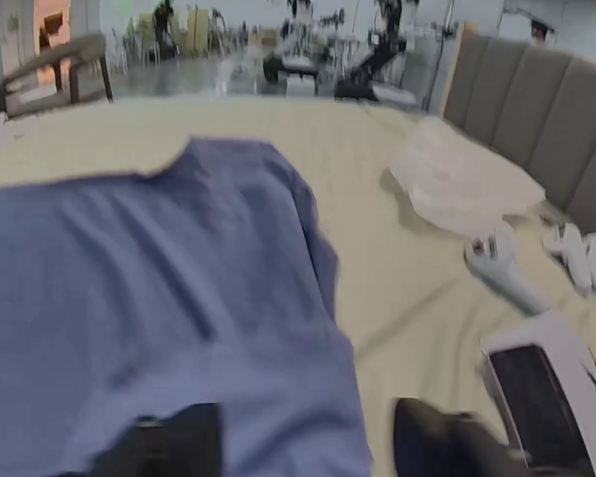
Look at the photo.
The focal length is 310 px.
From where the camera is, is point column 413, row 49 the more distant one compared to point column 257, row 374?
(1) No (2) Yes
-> 2
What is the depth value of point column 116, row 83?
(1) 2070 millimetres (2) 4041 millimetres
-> 2
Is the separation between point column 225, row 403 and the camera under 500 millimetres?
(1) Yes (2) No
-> 1
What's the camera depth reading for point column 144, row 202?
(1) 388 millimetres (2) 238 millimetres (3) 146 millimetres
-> 1
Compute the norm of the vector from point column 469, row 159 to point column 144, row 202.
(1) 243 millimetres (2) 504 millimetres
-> 2
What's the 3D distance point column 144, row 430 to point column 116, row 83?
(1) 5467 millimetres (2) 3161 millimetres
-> 1
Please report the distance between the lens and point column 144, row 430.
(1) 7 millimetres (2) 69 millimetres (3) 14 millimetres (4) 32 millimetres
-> 2
